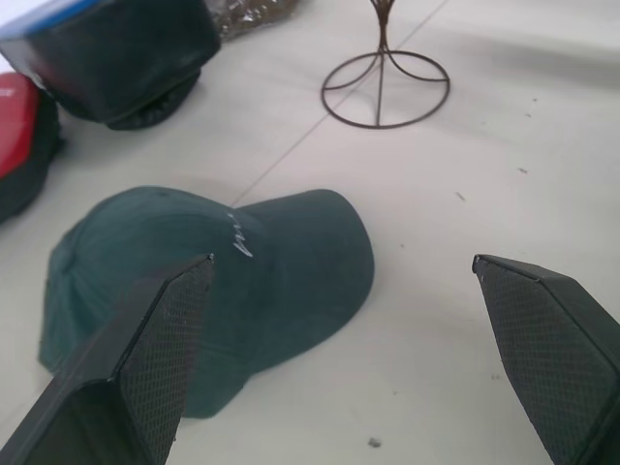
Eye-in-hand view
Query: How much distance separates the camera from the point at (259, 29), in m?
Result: About 0.600 m
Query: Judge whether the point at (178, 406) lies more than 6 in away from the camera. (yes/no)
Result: No
